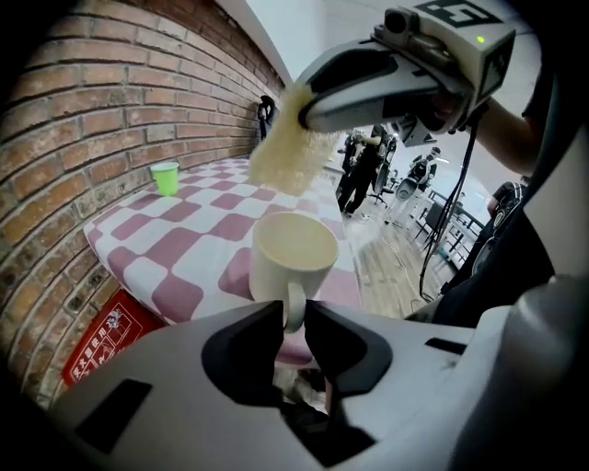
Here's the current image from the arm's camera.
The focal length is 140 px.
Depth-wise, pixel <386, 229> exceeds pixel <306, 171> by 225 centimeters.
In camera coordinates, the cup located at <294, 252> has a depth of 17 centimeters.
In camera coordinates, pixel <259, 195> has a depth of 40 centimeters.
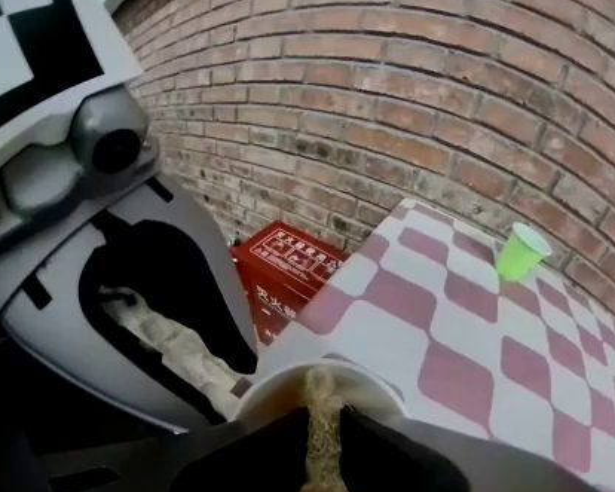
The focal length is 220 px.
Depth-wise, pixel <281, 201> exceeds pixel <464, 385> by 57 centimeters.
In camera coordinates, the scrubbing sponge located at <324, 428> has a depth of 8 centimeters.
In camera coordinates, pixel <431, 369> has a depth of 18 centimeters.
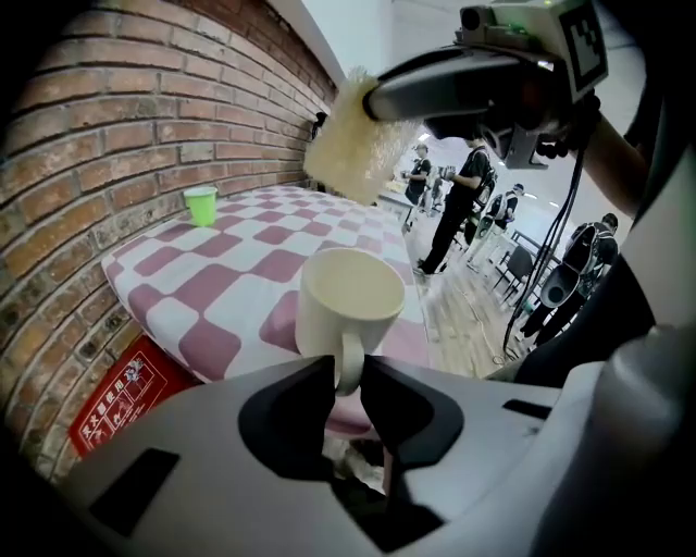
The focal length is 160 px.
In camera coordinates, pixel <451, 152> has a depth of 271 centimeters.
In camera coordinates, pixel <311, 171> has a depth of 12 centimeters.
